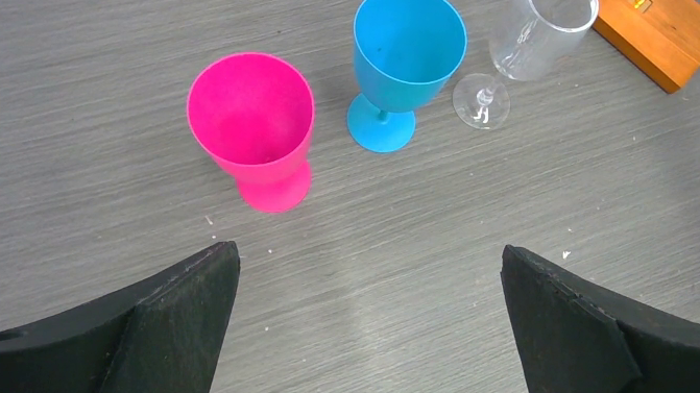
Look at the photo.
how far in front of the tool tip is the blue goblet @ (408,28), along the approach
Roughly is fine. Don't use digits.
Twenty-seven centimetres.
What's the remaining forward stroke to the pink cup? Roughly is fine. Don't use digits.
Twenty-one centimetres.
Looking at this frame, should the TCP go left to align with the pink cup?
Yes.
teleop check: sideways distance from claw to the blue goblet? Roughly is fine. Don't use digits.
Right by three centimetres.
